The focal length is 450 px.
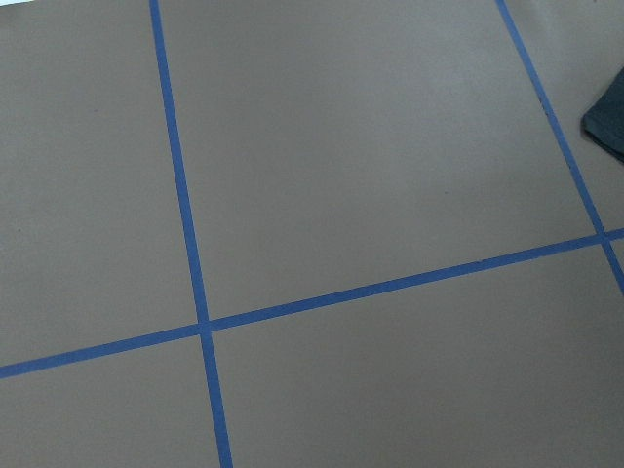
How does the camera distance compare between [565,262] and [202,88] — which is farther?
[202,88]

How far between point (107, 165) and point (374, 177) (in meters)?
0.27

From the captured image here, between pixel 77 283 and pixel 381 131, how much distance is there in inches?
13.15

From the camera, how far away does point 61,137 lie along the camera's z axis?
0.46 m

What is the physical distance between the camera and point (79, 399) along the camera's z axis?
1.273 feet

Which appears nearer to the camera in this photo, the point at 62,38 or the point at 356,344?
the point at 356,344

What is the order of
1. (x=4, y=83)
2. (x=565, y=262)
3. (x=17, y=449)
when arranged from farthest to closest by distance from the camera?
1. (x=4, y=83)
2. (x=565, y=262)
3. (x=17, y=449)

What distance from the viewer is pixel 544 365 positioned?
16.37 inches

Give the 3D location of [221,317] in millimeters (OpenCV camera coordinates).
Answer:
(-83, 74, 414)

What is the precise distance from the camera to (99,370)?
0.40 metres

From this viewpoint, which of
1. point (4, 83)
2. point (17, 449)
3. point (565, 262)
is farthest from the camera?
point (4, 83)

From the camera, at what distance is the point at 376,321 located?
1.380ft

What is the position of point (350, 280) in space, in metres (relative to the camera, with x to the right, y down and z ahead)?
(0.036, 0.041, 0.431)

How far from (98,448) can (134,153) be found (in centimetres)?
27.3

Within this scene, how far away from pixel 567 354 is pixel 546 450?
3.47 inches

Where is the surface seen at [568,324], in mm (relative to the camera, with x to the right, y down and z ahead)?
(243, 83, 428)

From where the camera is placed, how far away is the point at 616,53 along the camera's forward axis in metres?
0.53

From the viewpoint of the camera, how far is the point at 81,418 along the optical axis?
0.38 metres

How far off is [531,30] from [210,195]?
41.9 centimetres

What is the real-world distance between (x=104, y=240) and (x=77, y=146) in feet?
0.35

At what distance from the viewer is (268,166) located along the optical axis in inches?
18.17

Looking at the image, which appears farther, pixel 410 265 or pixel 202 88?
pixel 202 88

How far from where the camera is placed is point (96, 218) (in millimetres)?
436
